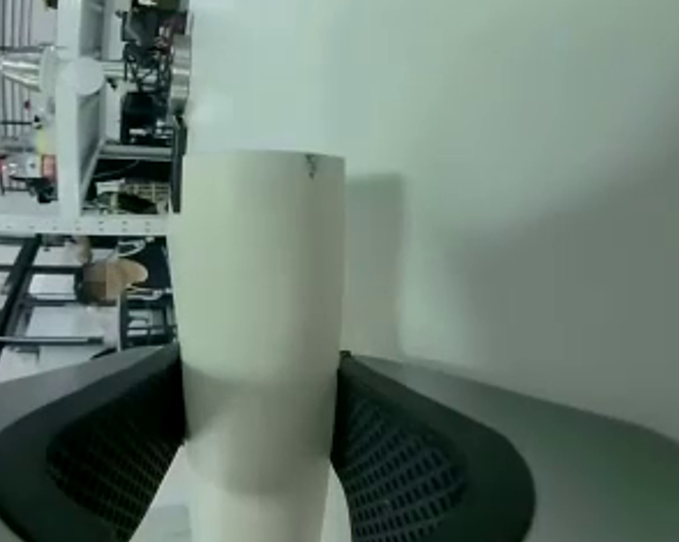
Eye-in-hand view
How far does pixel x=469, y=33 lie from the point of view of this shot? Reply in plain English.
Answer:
The depth of pixel x=469, y=33 is 65 mm.
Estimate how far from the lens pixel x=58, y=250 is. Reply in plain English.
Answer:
Measured from the camera, pixel x=58, y=250 is 4481 mm away.
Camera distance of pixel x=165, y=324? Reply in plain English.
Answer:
Seen from the camera, pixel x=165, y=324 lies at a depth of 3904 mm.
